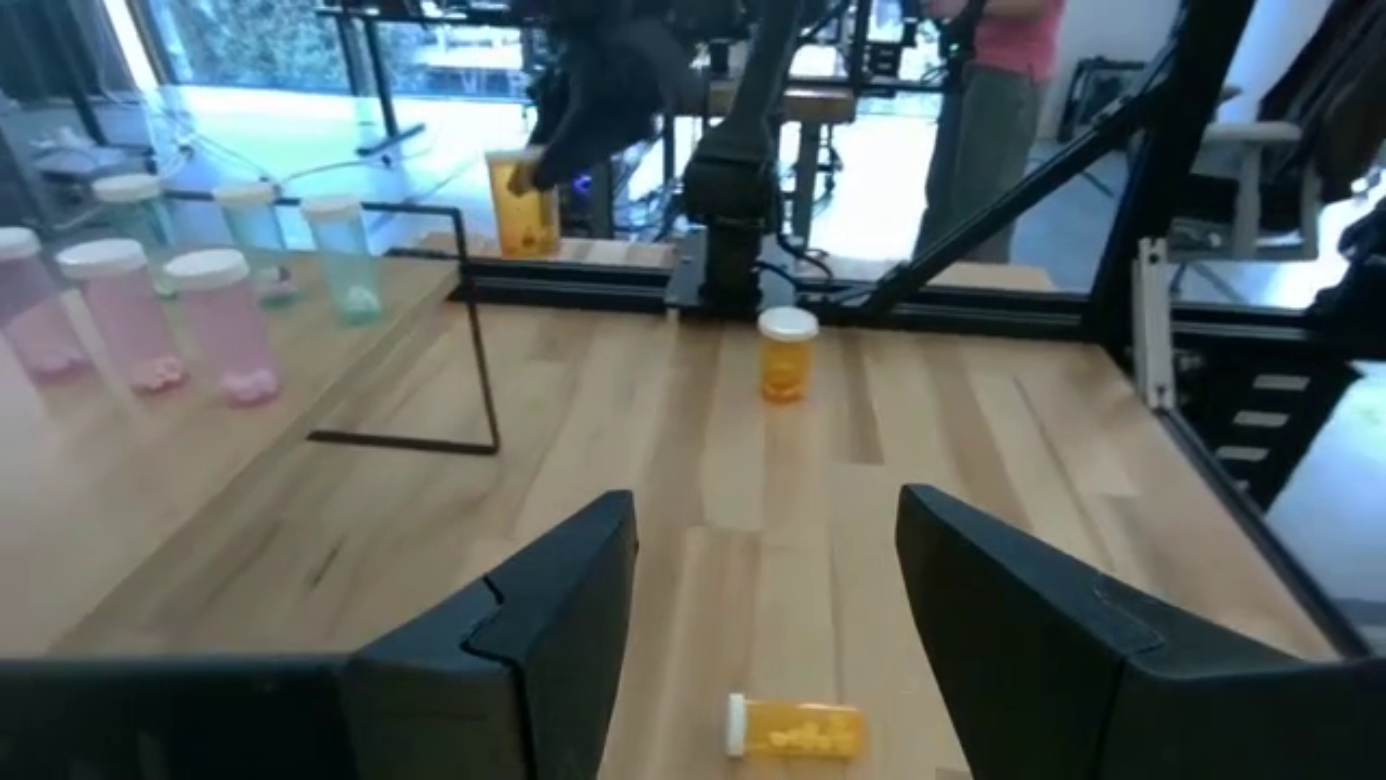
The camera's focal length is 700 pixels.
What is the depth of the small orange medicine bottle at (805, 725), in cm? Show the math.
Physical size: about 6.2 cm
Edge pixels: (728, 725), (863, 725)
Apparent size = 863 - 728 = 135 px
Distance from the camera = focal length * physical size / apparent size = 700 * 6.2 / 135 = 32.1 cm
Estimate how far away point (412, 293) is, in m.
0.389
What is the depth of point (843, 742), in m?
0.320
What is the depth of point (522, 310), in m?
0.703
